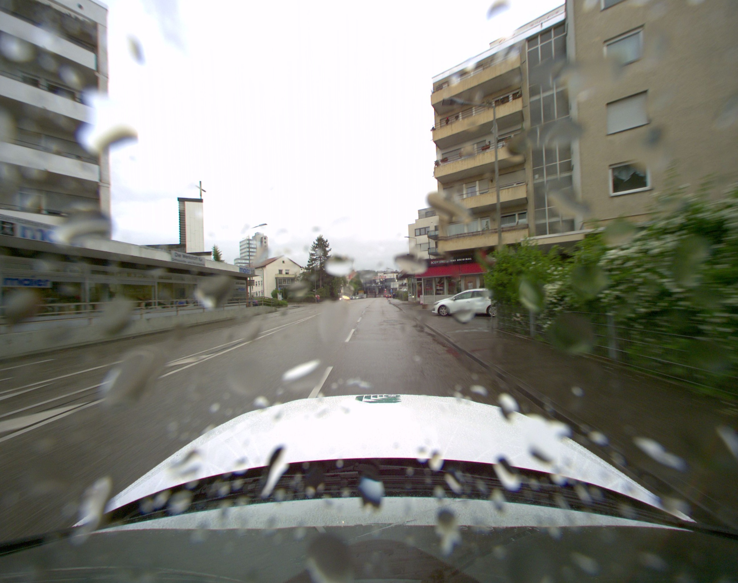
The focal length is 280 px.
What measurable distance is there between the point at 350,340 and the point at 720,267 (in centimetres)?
784

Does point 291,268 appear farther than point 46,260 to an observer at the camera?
Yes

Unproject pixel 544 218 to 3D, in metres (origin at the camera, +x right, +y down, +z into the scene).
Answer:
(11.31, -4.67, 18.32)

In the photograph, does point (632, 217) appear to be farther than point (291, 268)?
No

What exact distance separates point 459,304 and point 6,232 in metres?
17.7

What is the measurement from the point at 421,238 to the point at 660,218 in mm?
47345

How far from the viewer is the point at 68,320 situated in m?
10.1

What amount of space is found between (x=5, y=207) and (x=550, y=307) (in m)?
22.4

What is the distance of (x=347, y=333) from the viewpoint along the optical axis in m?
10.5

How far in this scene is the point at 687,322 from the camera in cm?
378

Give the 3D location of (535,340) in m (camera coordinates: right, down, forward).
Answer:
(4.15, 1.27, 7.08)

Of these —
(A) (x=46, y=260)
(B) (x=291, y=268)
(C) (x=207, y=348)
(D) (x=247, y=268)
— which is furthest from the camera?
(B) (x=291, y=268)

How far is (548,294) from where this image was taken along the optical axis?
21.2 feet

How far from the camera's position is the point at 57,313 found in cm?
1146

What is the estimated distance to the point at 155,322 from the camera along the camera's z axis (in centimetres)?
1401

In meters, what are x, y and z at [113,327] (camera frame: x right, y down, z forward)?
(-11.08, 1.57, 11.73)

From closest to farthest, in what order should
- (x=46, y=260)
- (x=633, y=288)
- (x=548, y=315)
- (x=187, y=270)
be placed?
(x=633, y=288), (x=548, y=315), (x=46, y=260), (x=187, y=270)

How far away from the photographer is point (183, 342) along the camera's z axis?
32.0 feet

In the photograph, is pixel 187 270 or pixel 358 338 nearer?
pixel 358 338

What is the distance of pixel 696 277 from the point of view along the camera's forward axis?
3446mm

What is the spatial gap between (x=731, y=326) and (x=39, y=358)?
16.4 metres

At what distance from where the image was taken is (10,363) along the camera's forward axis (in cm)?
817

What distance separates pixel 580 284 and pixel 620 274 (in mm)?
1129
